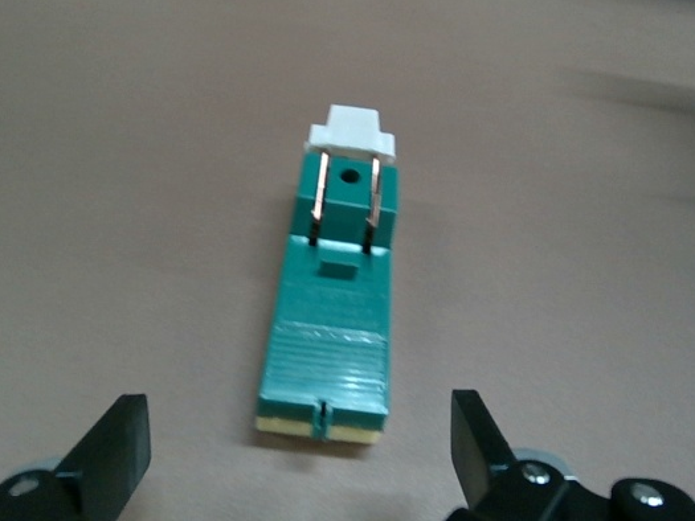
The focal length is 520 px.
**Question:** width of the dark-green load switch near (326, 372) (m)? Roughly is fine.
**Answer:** 0.04 m

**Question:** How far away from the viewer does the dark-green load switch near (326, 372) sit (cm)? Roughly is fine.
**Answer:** 17 cm

